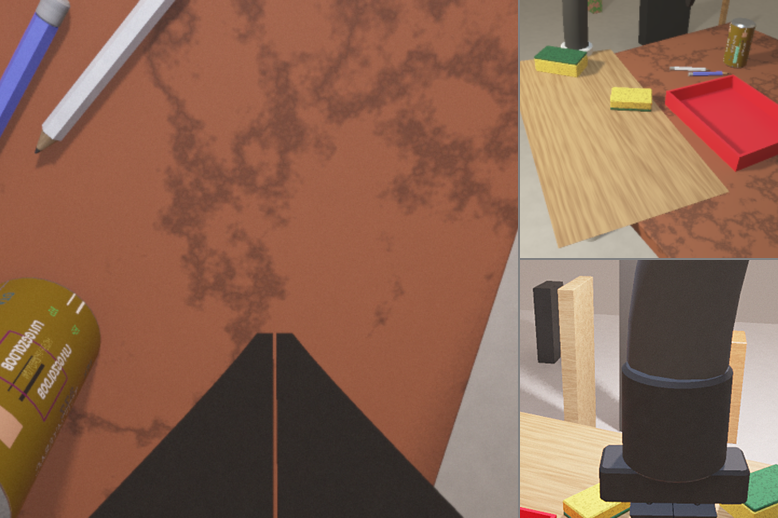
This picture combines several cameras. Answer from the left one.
distance left right from fingers to the pencil located at (102, 70)?

left: 0.074 m

How far forward along the gripper's axis does the pencil located at (102, 70) sit relative to the gripper's fingertips?

0.134 m

